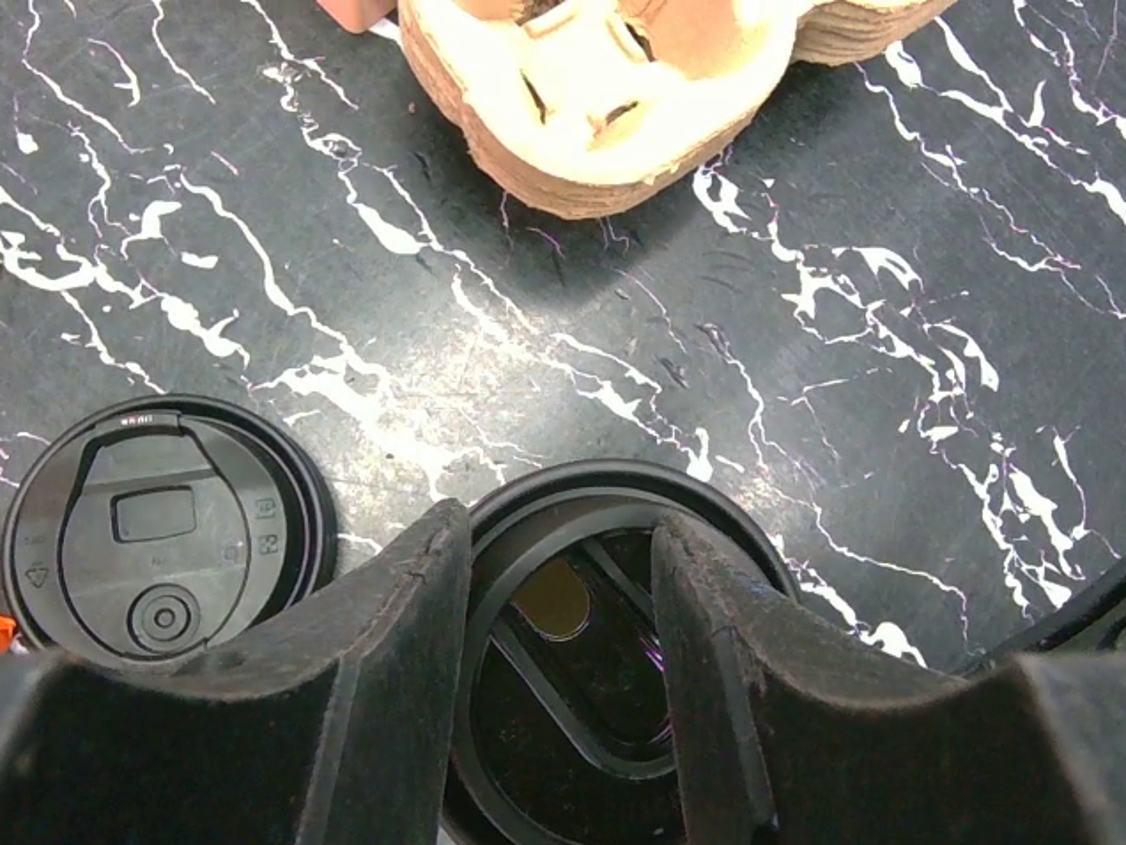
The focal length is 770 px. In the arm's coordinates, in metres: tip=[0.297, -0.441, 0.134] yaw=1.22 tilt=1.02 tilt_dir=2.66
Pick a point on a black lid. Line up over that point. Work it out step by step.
Black lid: pixel (170, 514)
Spot straight below the gripper: (560, 523)
Gap right in the image ~ -0.095 m
Gap up in the image ~ 0.004 m
Image right, in the arm's axes = (cos(yaw), sin(yaw)) = (cos(1.22), sin(1.22)) = (0.344, 0.939)
Image up, in the arm's axes = (-sin(yaw), cos(yaw)) = (-0.939, 0.344)
Move = gap right * image right + gap up * image up = -0.095 * (0.344, 0.939) + 0.004 * (-0.939, 0.344) = (-0.036, -0.088) m
Target = tip + move = (0.297, -0.441) + (-0.036, -0.088) = (0.261, -0.529) m
Distance to move = sqrt((-0.036)**2 + (-0.088)**2) = 0.095 m
Lined up already (within 0.02 m)? 0.095 >= 0.02, so no
